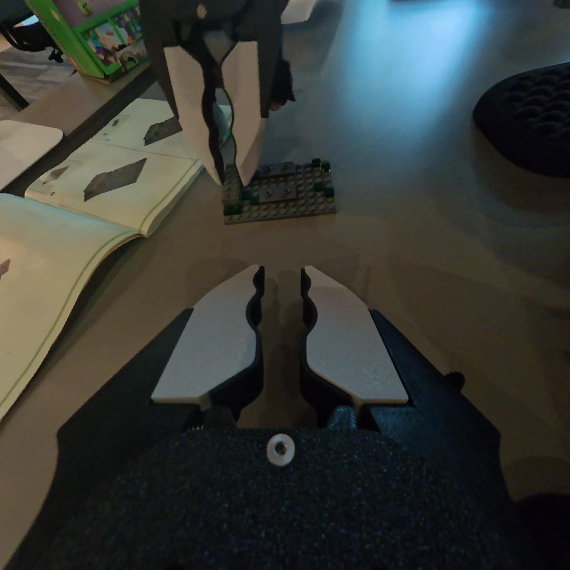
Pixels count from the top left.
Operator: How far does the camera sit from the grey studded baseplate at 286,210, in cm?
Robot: approx. 20.6 centimetres
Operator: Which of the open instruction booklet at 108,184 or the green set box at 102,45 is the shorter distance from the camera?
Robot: the open instruction booklet
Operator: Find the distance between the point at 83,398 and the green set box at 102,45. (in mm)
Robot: approx. 488 millimetres
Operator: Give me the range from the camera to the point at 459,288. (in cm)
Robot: approx. 15.8 centimetres
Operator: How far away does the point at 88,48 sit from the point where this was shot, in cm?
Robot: approx. 34.2 centimetres
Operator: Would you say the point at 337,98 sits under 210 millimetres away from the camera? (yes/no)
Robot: no
